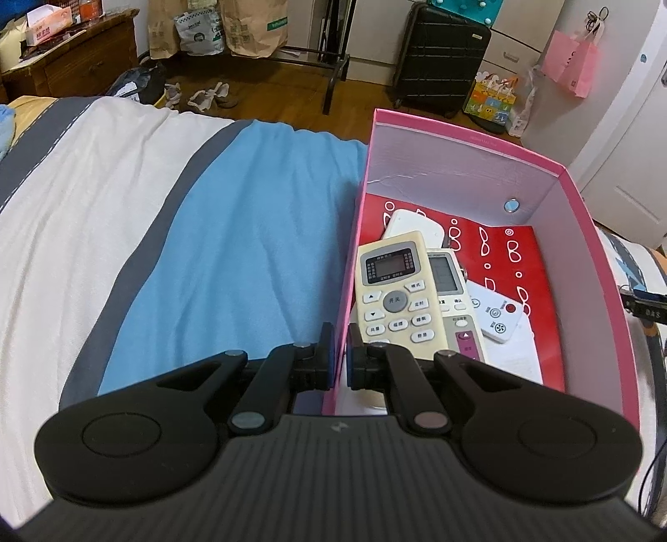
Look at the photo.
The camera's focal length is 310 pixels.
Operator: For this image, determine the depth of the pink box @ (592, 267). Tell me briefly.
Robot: The camera sees the pink box @ (592, 267) at a depth of 19.4 centimetres.
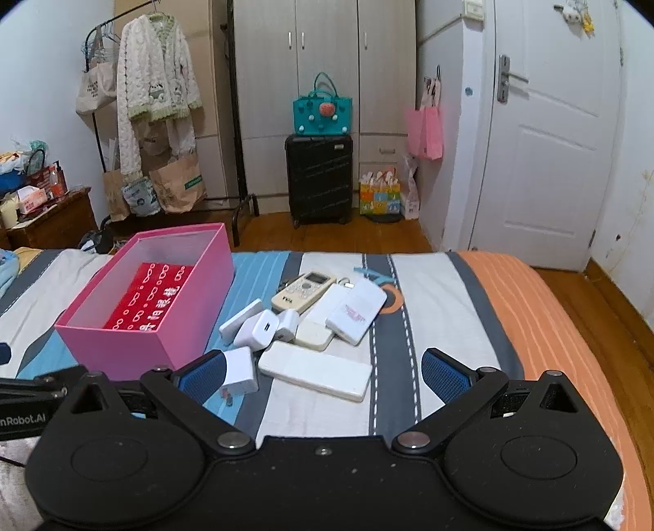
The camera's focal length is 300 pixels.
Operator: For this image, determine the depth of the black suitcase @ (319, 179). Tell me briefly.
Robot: The camera sees the black suitcase @ (319, 179) at a depth of 159.0 centimetres.
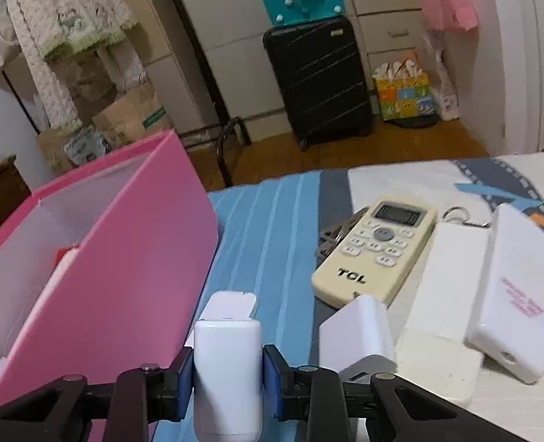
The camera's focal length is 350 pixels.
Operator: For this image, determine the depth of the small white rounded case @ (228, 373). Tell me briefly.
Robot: The camera sees the small white rounded case @ (228, 373) at a depth of 11.6 centimetres.
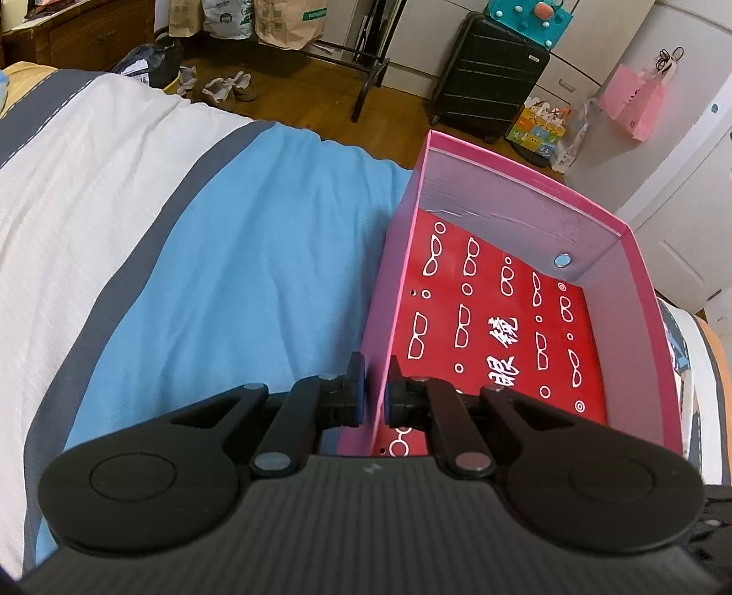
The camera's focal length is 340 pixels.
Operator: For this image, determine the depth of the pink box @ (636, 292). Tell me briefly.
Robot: The camera sees the pink box @ (636, 292) at a depth of 21.7 centimetres.
